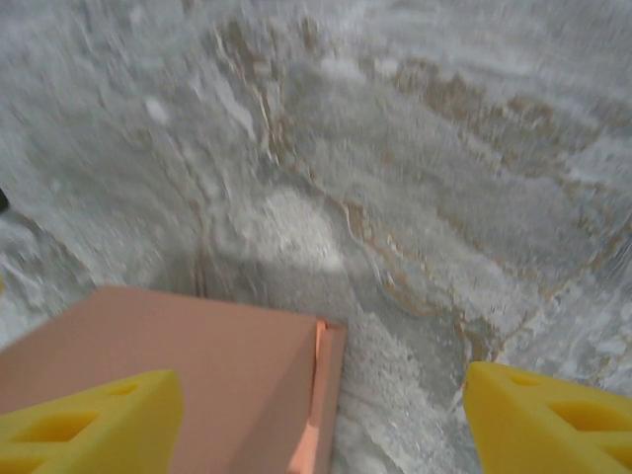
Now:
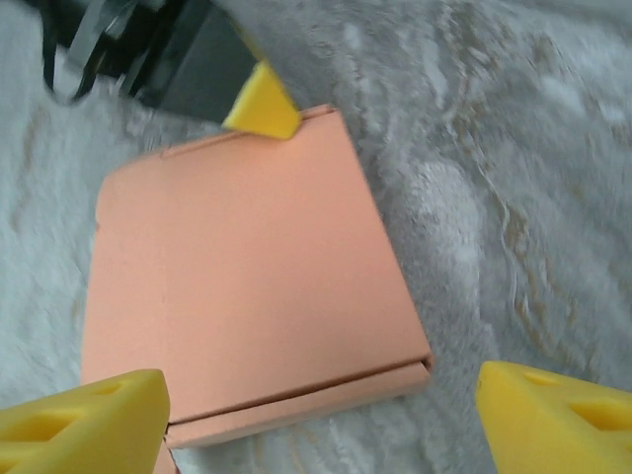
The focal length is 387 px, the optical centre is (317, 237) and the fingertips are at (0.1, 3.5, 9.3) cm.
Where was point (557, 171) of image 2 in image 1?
[367, 146]
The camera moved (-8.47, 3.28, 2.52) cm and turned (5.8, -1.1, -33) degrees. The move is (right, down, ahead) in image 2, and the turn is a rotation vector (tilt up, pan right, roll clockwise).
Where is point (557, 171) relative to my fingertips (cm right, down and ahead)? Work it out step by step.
In image 1: (367, 146)
Lens distortion: small
Corrected for the turn = (367, 146) rotated by (-5.8, 1.1, 33) degrees = (404, 227)
Disparity in x = 404 - 557 = -153 px
Pixels from centre = 404 - 317 = 87 px
Depth = (focal length * move right - pixels from centre * move ahead) / disparity = (387 * (-8.47) - 87 * 2.52) / (-153) = (-3277.89 - 219.24) / (-153) = -3497.13 / (-153) = 22.9 cm
Right of the camera: about 14.4 cm
Down from the camera: about -4.0 cm
From the fingertips = (right, down, depth) - fingertips = (14.4, -4.0, 22.9) - (0.1, 3.5, 9.3) = (14.3, -7.5, 13.6) cm
Is that point where the fingertips would close? no
